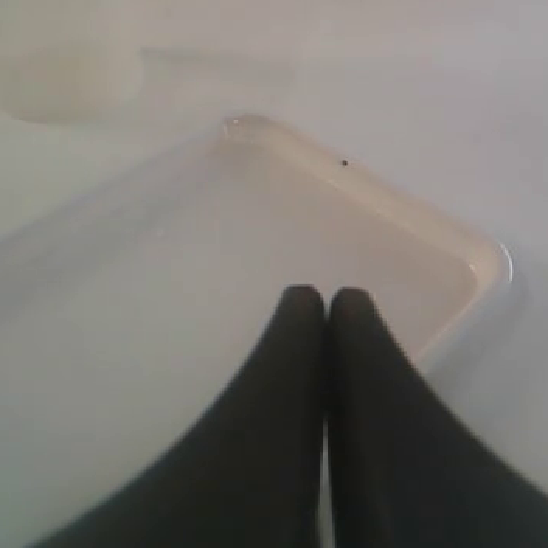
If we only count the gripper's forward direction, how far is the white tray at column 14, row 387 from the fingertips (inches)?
5.6
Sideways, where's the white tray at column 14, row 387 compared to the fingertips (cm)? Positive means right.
-11.4
